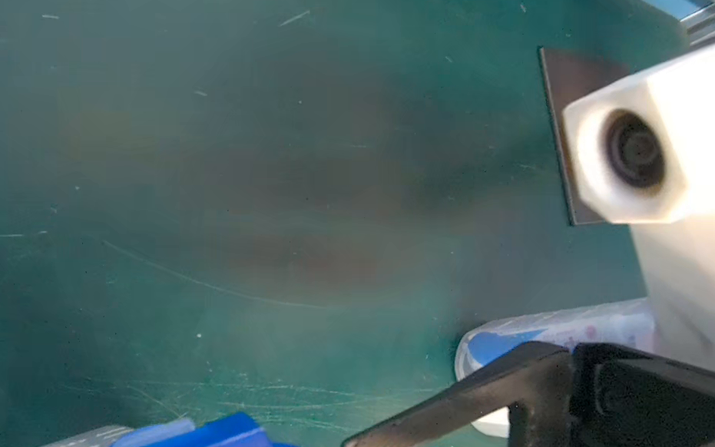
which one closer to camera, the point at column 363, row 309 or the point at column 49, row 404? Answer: point at column 49, row 404
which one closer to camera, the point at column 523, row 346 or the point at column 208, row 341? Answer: point at column 523, row 346
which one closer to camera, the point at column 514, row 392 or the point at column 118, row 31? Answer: point at column 514, row 392
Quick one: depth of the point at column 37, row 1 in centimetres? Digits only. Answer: 21.6
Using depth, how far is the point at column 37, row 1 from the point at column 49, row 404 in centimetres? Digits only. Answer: 15.8
